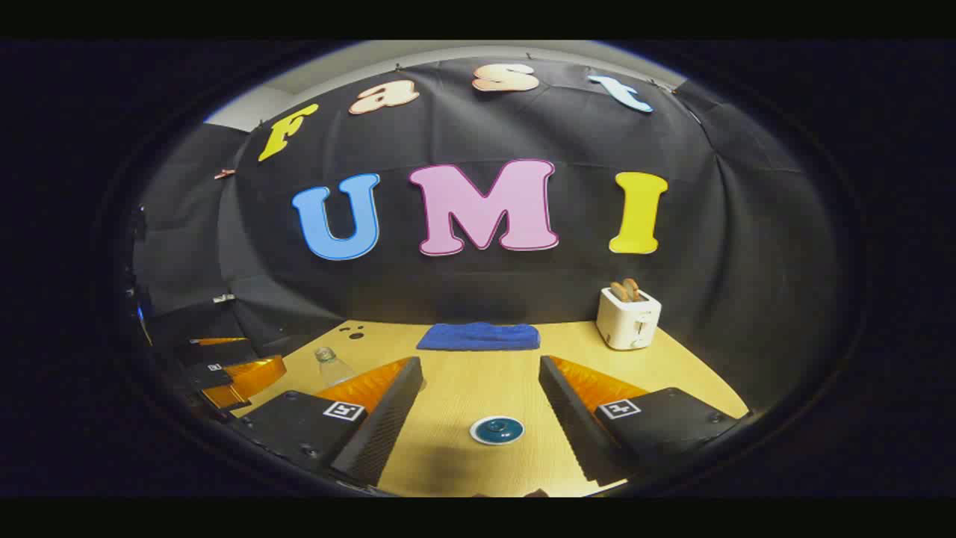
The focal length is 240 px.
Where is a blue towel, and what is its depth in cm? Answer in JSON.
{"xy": [473, 337], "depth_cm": 73.1}
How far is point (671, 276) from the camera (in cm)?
60.7
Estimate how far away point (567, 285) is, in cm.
68.0
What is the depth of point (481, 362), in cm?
60.9
